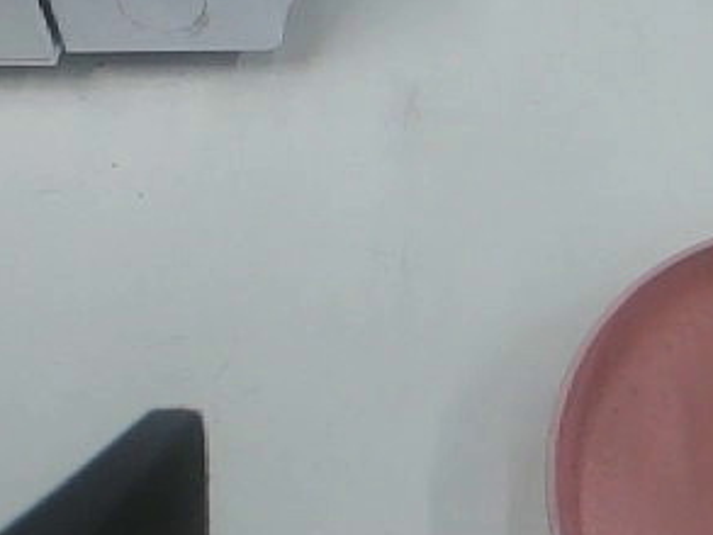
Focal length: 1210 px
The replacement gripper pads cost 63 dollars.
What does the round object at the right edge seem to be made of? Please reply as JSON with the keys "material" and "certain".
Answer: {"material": "plastic or ceramic", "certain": false}
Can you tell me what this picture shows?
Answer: It shows a mostly bare whitish surface with part of a round pink dish at the right, the edge of a pale grey object at the top left, and a dark gripper finger at the bottom left.
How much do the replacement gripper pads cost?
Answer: 63 dollars
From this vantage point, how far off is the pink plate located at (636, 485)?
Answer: 36 cm.
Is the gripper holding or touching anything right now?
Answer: No, the gripper doesn't appear to be holding or touching anything.
